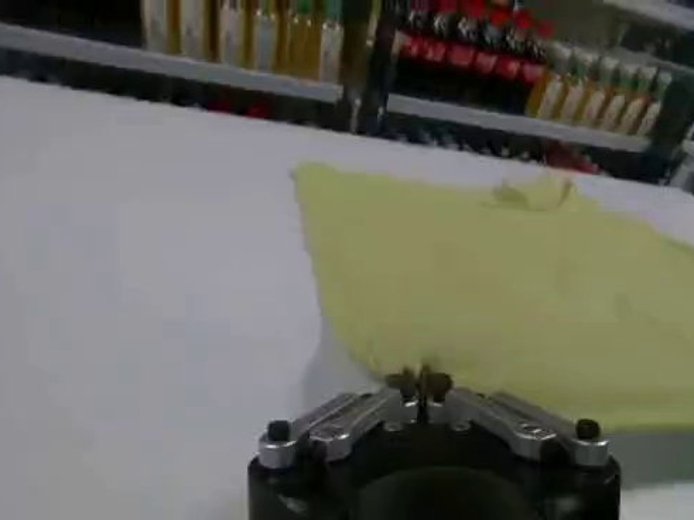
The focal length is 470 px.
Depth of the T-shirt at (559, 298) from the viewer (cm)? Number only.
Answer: 42.2
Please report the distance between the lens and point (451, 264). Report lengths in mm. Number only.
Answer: 437
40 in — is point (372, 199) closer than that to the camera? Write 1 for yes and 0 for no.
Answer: 1
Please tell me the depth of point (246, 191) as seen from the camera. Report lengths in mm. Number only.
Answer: 479
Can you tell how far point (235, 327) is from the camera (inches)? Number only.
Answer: 12.7
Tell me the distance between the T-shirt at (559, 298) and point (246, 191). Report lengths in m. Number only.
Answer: 0.322
